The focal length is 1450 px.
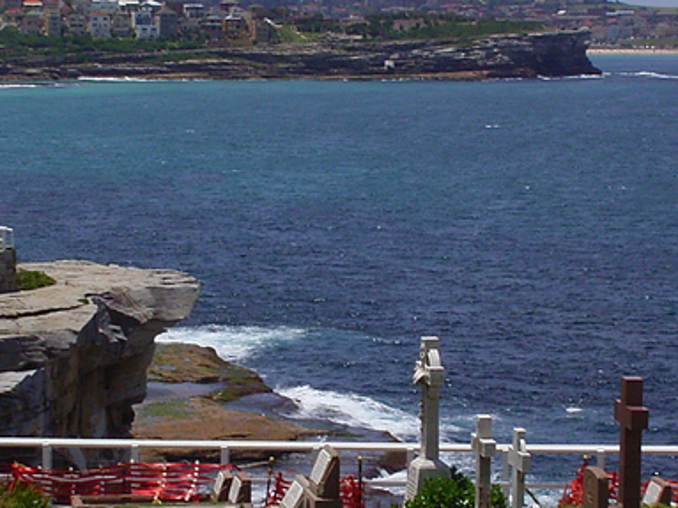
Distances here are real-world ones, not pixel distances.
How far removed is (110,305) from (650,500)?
1397 cm

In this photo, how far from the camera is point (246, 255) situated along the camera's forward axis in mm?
58789

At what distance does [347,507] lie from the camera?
15567 mm

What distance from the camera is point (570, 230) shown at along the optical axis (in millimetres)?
67673

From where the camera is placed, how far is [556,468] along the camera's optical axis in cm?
3219

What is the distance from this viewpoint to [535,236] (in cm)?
6606

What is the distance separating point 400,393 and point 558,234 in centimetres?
2956

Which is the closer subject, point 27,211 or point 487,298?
point 487,298

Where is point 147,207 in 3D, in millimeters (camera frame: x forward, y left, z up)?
(73274, 9701, 2336)

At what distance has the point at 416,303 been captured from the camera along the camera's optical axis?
165ft

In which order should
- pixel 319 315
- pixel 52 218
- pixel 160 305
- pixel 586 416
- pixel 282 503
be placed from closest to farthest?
pixel 282 503 < pixel 160 305 < pixel 586 416 < pixel 319 315 < pixel 52 218

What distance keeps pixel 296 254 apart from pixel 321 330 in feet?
45.4

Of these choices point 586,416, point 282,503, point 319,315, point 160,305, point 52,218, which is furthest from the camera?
point 52,218

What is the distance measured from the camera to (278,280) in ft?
177

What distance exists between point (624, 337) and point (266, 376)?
11.7 m

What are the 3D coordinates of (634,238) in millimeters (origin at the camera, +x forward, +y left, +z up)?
(65449, -13100, 710)

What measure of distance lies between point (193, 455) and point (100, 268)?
4.57m

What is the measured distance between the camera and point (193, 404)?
36.0 meters

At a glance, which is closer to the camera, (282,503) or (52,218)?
(282,503)

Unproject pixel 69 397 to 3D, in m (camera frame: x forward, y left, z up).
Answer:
(25.84, 4.83, -2.58)

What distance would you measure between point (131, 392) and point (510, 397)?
40.4 ft

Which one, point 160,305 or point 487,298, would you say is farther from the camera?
point 487,298

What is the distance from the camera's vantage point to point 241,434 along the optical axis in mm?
32762
